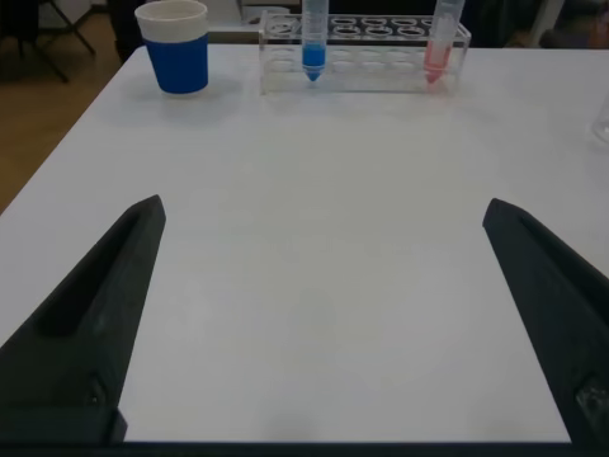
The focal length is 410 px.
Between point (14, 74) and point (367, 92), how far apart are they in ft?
8.053

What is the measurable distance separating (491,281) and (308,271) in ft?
0.423

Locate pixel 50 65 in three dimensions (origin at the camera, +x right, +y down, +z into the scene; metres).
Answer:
(-1.342, -0.860, 2.097)

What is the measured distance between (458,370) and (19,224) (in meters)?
0.338

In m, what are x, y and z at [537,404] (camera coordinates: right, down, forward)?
(0.128, 0.097, 0.229)

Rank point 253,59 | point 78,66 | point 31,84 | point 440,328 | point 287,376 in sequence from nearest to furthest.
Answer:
point 287,376
point 440,328
point 253,59
point 31,84
point 78,66

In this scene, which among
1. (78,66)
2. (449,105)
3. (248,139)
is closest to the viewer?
(248,139)

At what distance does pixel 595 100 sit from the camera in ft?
1.662

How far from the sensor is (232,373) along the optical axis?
23.5 centimetres

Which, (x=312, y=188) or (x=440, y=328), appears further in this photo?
(x=312, y=188)

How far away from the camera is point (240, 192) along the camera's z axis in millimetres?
357

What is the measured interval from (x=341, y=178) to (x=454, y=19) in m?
0.235

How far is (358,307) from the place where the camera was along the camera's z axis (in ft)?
0.891

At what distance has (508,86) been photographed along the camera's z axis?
528 mm

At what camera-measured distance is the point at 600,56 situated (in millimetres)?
610

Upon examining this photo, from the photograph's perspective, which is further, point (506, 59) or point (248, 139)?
point (506, 59)

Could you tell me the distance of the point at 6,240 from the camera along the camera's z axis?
0.305 metres

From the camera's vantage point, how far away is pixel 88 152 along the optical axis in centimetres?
39.3

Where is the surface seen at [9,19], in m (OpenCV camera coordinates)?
(-1.565, -1.108, 2.098)

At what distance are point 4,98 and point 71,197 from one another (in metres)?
2.176

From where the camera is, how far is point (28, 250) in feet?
0.979

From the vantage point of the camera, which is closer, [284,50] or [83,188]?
[83,188]

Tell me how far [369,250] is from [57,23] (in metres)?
3.267
